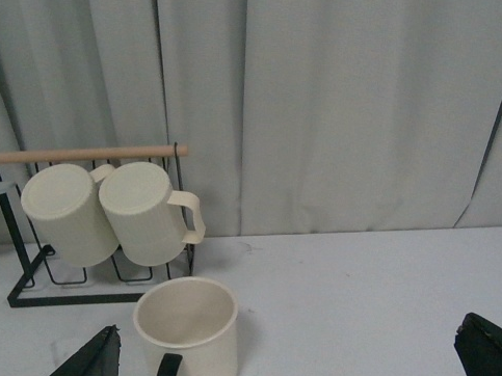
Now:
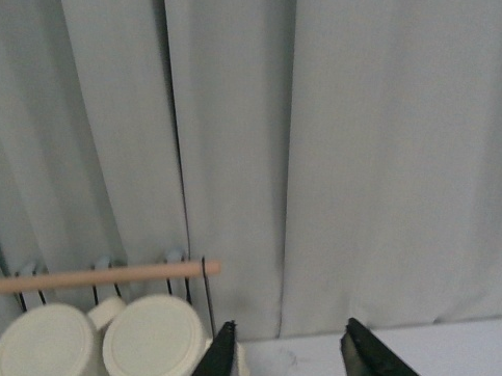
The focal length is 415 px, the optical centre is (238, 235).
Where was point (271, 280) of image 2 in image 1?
[232, 179]
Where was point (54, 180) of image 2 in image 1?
[68, 81]
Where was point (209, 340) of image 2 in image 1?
[174, 191]
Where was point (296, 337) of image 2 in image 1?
[253, 233]
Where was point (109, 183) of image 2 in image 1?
[109, 85]
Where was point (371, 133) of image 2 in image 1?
[304, 57]
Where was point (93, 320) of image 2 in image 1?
[92, 176]
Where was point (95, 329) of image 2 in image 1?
[94, 181]
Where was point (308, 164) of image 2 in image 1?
[257, 79]
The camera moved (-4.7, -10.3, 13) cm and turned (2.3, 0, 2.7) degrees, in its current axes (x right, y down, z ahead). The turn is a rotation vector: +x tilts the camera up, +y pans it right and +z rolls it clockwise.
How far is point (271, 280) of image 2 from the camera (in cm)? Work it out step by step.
In image 1: (232, 179)
Lens distortion: small
Corrected for the turn = (232, 179) rotated by (-2.3, 0, -2.7) degrees = (230, 196)
Disparity in y = 196 - 280 = -84 px
Pixels from centre = 196 - 235 = -39 px
Depth = (focal length × move down - pixels from centre × move ahead) / disparity = (415 × (-10.3) - (-39) × 13) / (-84) = (-4274.5 - (-507)) / (-84) = -3767.5 / (-84) = 44.9 cm
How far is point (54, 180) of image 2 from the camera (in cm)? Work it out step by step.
In image 1: (68, 81)
Lens distortion: small
Corrected for the turn = (68, 81) rotated by (-2.3, 0, -2.7) degrees = (64, 108)
Disparity in y = 108 - 180 = -72 px
Pixels from centre = 108 - 235 = -127 px
Depth = (focal length × move down - pixels from centre × move ahead) / disparity = (415 × (-10.3) - (-127) × 13) / (-72) = (-4274.5 - (-1651)) / (-72) = -2623.5 / (-72) = 36.4 cm
